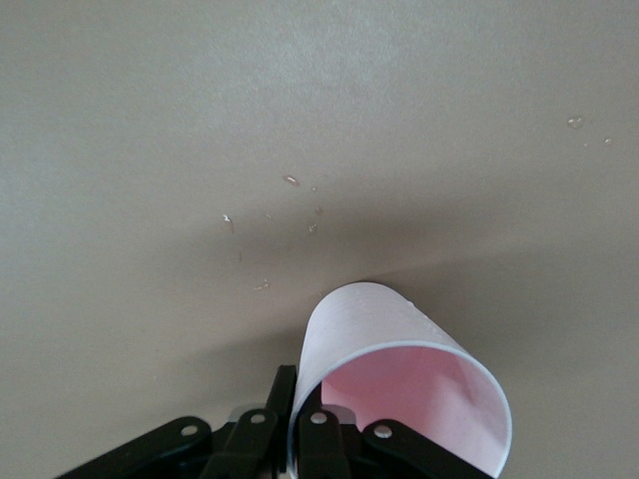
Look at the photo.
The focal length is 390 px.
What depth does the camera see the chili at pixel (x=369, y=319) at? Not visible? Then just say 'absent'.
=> absent
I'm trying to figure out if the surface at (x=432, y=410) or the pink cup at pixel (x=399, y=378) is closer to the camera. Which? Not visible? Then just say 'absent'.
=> the surface at (x=432, y=410)
